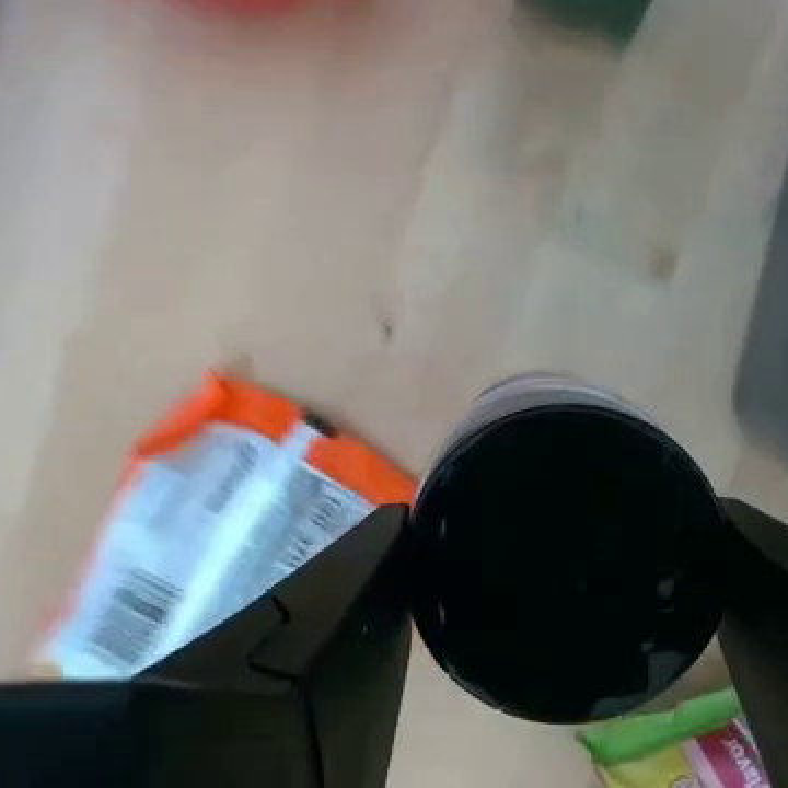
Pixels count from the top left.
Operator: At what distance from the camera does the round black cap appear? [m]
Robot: about 0.093 m
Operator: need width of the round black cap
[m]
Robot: about 0.043 m
